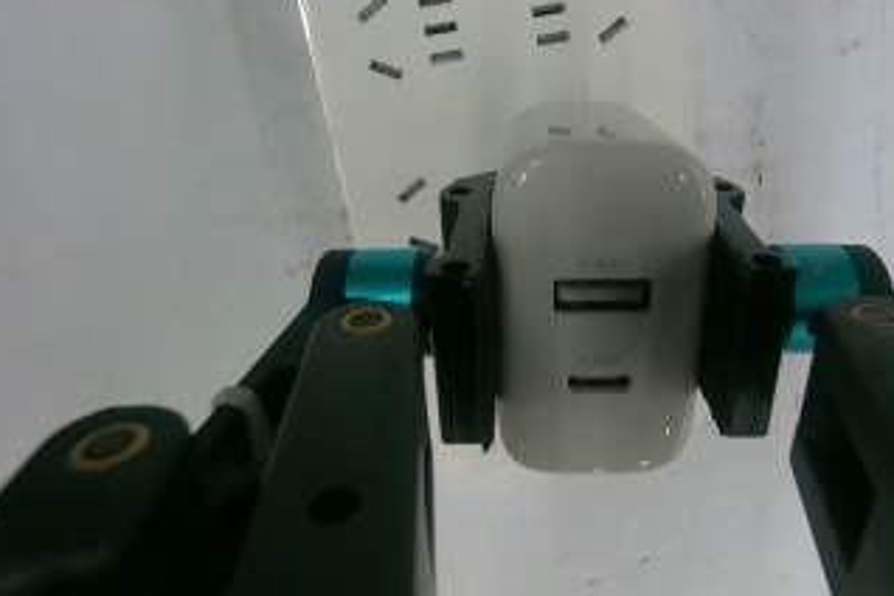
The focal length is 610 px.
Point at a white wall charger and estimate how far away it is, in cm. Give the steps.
Location: (605, 195)
Edge pixels: (501, 286), (704, 286)
Apparent size = 704 - 501 = 203 px
Actual size ≈ 3.1 cm
Depth = focal length * actual size / apparent size = 610 * 3.1 / 203 = 9.3 cm
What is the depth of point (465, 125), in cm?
14.5
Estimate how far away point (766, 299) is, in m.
0.080
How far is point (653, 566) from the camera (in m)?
0.210
